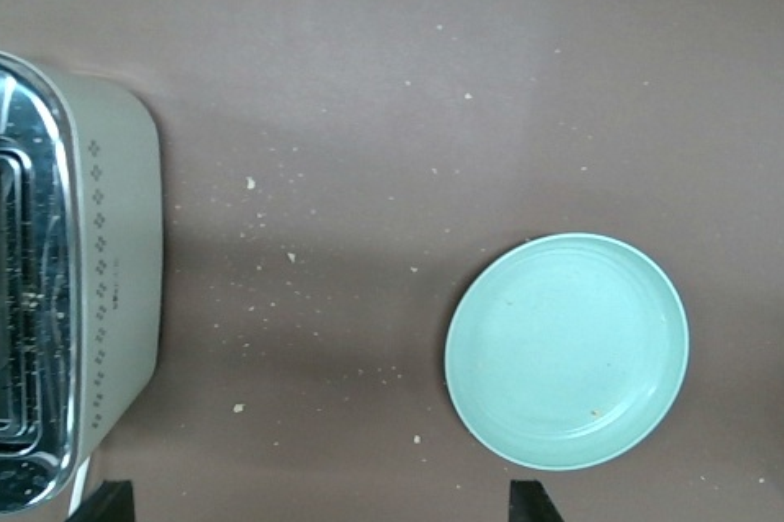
Would the NumPy slice img[:, img.shape[1] // 2:] include the toaster?
no
Would cropping away the right half of the photo leave the toaster in it?
yes
